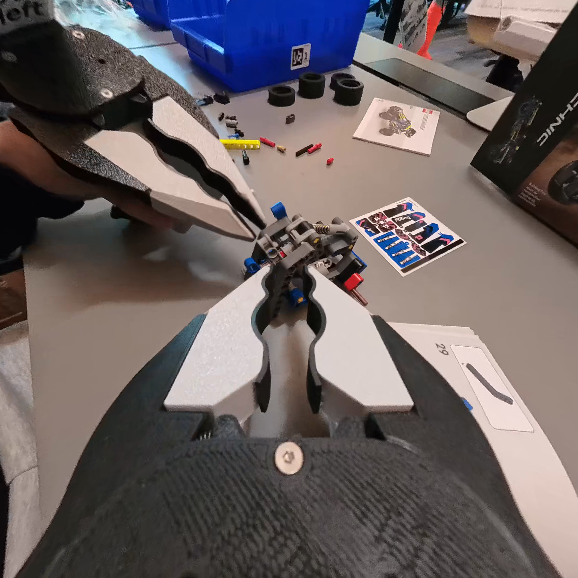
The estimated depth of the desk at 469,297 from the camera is 20.3 centimetres.
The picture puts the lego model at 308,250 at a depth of 14.7 centimetres.
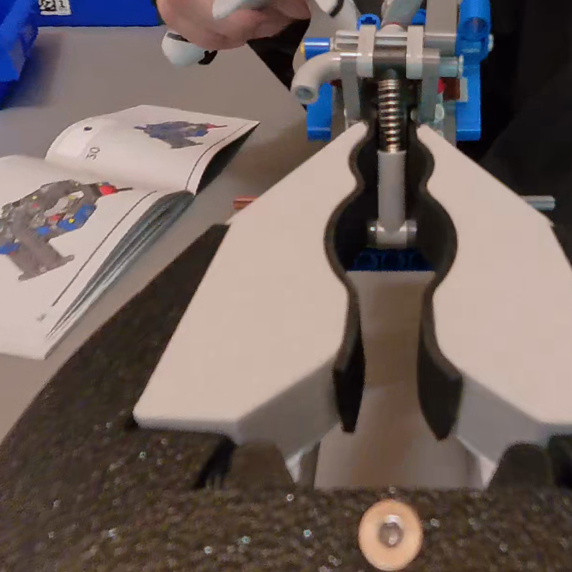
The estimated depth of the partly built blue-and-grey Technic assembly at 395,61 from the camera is 11.5 centimetres.
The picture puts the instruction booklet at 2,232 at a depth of 29.0 centimetres.
